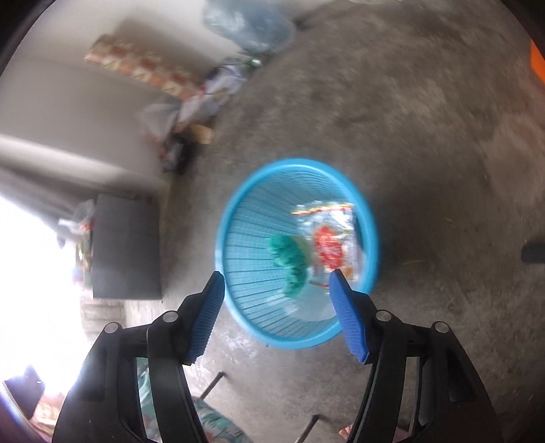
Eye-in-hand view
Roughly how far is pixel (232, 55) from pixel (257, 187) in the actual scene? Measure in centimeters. roughly 98.8 centimeters
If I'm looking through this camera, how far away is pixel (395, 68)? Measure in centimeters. roughly 38.8 centimeters
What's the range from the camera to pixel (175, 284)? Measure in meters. roughly 0.893 meters
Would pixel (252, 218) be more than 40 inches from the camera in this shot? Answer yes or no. no
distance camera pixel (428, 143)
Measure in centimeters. roughly 33.6 centimeters
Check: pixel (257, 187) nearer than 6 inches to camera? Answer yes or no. no
